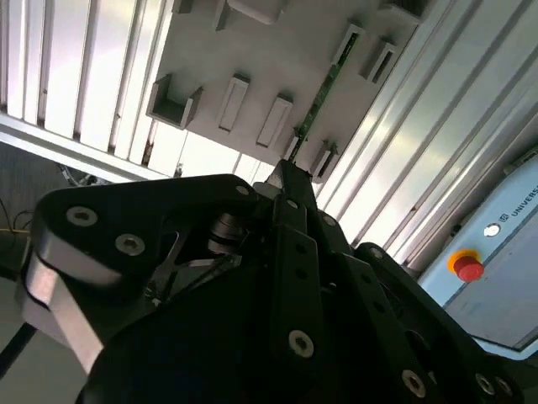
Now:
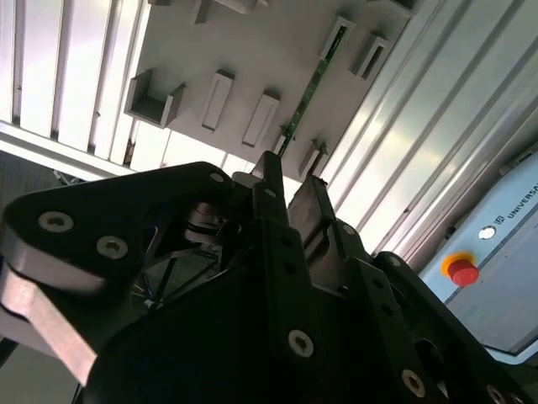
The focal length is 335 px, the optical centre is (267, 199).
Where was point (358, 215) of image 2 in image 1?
[366, 214]
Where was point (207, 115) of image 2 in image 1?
[223, 117]
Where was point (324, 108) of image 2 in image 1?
[335, 111]
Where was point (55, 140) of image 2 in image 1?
[78, 140]
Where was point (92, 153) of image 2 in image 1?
[112, 153]
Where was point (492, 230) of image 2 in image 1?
[496, 227]
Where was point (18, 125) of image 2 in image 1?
[42, 127]
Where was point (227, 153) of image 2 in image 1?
[241, 153]
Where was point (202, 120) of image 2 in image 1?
[218, 122]
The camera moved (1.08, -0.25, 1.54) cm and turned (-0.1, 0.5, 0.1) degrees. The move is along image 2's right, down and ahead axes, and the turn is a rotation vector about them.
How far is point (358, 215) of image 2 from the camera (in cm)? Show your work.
In image 1: (366, 214)
Lens distortion: small
With the camera's turn undone = (366, 214) rotated by (0.1, -0.5, -0.1) degrees = (363, 213)
Parallax in x = 363 − 358 = 5 px, too small to triangulate
Depth ≈ 39.7 cm
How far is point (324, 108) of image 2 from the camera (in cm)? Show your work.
In image 1: (335, 111)
Lens distortion: small
With the camera's turn undone = (335, 111) rotated by (0.1, -0.5, -0.1) degrees = (332, 110)
Parallax in x = 332 − 324 = 8 px, too small to triangulate
Depth ≈ 32.6 cm
